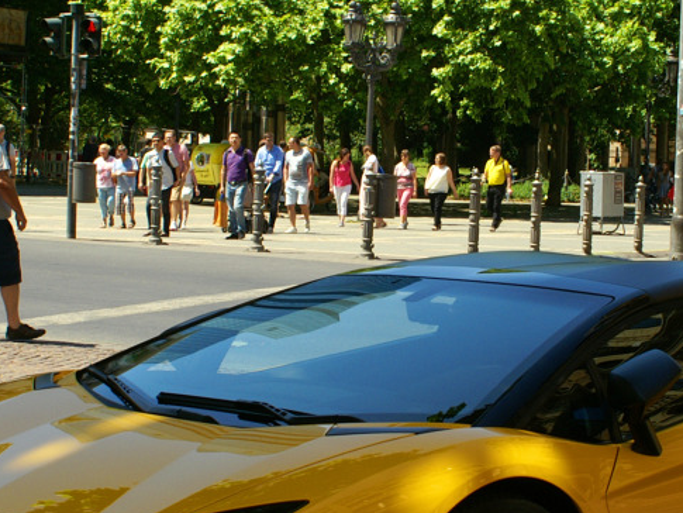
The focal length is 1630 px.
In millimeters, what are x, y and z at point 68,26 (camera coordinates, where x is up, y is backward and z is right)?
(3993, -28380, -4734)

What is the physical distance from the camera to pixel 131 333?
42.8ft

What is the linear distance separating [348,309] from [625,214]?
39.5m

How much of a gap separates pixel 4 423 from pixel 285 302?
101cm

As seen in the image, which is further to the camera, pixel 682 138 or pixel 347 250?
pixel 347 250

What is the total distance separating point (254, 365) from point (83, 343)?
7891 millimetres

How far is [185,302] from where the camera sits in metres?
15.7

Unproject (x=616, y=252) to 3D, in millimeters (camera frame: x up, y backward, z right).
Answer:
(57, -26088, 4411)

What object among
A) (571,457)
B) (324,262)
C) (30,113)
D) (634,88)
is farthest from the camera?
(30,113)

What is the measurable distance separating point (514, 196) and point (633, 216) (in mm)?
13816

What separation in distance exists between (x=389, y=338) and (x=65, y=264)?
15.8m

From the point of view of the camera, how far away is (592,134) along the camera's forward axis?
156 ft

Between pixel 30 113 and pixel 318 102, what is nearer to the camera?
pixel 318 102

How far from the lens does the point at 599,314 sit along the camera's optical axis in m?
4.41

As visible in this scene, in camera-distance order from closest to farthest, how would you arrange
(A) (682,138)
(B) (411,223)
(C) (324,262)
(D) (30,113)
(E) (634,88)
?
1. (A) (682,138)
2. (C) (324,262)
3. (B) (411,223)
4. (E) (634,88)
5. (D) (30,113)

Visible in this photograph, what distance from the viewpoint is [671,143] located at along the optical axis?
197 feet

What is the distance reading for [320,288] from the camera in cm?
522

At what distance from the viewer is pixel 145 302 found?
15.7m

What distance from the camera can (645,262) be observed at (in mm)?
4920

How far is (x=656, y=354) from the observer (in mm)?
4191

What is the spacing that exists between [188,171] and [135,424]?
1050 inches

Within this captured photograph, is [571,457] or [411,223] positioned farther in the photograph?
[411,223]

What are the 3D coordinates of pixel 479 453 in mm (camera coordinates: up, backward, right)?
(-469, -3883, 330)
